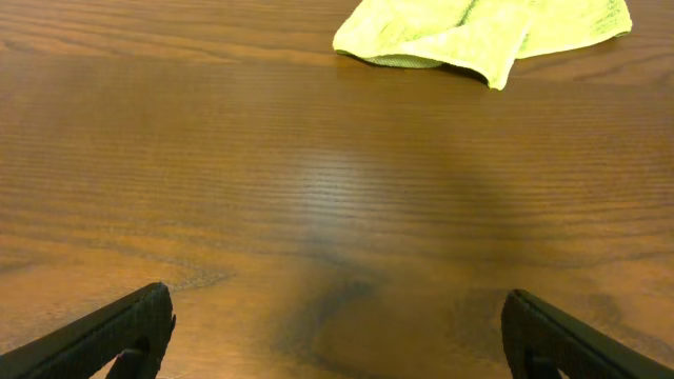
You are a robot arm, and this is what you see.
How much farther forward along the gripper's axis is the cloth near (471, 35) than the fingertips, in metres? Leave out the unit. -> 0.215
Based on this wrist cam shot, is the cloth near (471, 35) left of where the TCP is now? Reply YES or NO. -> NO
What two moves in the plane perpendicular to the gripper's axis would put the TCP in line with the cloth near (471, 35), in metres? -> 0.104 to the right / 0.070 up
